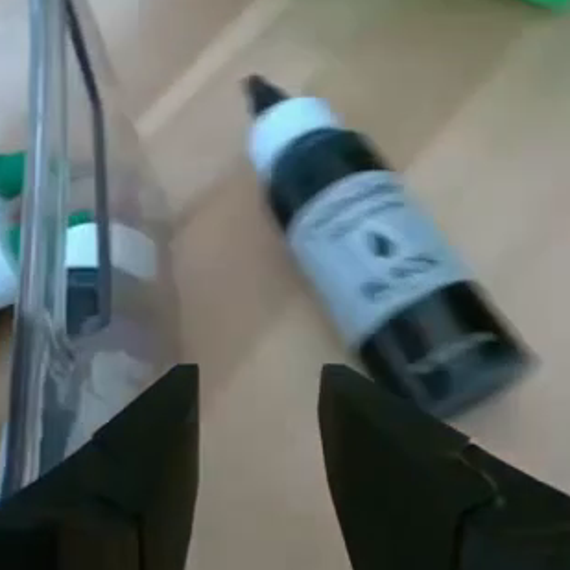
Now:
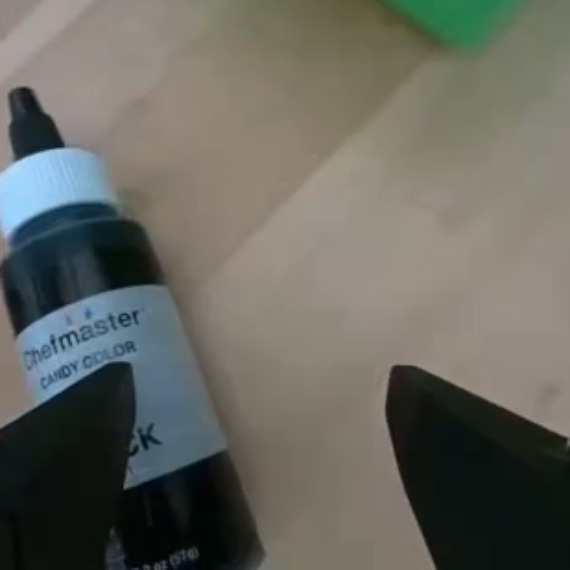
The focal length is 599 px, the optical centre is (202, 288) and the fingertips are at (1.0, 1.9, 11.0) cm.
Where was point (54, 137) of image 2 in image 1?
[281, 95]
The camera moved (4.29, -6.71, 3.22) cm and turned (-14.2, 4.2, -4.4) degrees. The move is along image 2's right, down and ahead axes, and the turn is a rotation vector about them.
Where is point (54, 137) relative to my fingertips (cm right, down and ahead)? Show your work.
Same point in image 1: (281, 95)
Lens distortion: small
Without the rotation = (281, 95) rotated by (14.2, -4.2, 4.4) degrees = (266, -78)
Disparity in y = -78 - 137 = -215 px
Pixels from centre = -78 - 288 = -366 px
Depth = (focal length * move down - pixels from centre * move ahead) / disparity = (599 * (-6.71) - (-366) * 3.22) / (-215) = (-4019.29 - (-1178.52)) / (-215) = -2840.77 / (-215) = 13.2 cm
Right of the camera = (x - centre x) * depth / focal length = (54 - 202) * 13.2 / 599 = -3.3 cm
Down from the camera = (y - centre y) * depth / focal length = (137 - 288) * 13.2 / 599 = -3.3 cm
Offset = (right, down, depth) - fingertips = (-3.3, -3.3, 13.2) - (1.0, 1.9, 11.0) = (-4.3, -5.2, 2.2) cm
Between the fingers? no
